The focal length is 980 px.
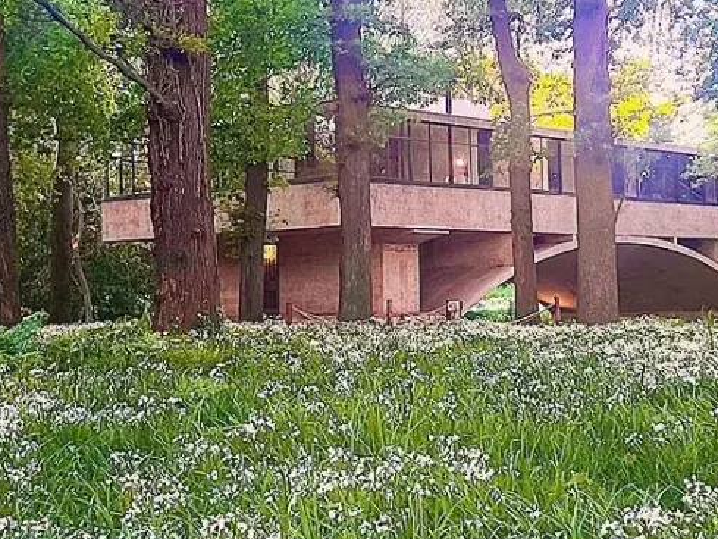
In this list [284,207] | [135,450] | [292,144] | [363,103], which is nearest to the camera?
[135,450]

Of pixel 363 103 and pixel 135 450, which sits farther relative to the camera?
pixel 363 103

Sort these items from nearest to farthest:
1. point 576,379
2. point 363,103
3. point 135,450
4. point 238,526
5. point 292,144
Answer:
point 238,526
point 135,450
point 576,379
point 363,103
point 292,144

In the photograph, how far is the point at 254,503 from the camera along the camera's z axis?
3603mm

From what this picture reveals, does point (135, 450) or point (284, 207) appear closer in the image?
point (135, 450)

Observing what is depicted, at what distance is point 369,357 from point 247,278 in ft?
50.9

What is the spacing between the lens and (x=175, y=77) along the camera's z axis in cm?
1217

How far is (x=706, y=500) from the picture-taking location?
10.9 feet

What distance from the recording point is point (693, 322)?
54.0ft

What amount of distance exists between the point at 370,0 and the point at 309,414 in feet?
47.7

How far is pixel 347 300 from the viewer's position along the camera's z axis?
1706 centimetres

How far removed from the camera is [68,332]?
13139 millimetres

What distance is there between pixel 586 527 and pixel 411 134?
1258 inches

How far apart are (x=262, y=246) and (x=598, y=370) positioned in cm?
1690

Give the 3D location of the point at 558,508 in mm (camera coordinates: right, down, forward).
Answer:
(683, 817, 3298)

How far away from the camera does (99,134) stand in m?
21.4

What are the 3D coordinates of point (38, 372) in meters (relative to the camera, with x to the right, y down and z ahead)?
(-2.71, 0.87, 8.54)

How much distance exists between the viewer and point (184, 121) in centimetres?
1215

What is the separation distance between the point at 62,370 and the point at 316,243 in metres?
26.4

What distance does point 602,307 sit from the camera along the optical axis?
16.2 m

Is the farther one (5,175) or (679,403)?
(5,175)

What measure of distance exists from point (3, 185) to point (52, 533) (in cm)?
1612

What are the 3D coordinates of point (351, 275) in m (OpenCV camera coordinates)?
(-0.11, 0.10, 17.15)
